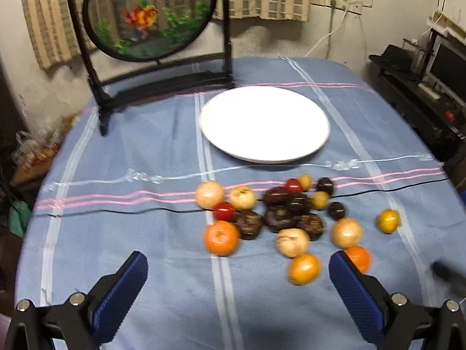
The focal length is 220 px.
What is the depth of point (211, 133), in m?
0.417
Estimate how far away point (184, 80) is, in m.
0.505
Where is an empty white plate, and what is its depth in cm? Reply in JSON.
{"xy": [265, 127], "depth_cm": 44.8}
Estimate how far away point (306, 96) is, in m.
0.509
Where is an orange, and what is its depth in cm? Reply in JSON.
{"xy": [221, 238], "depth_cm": 27.7}
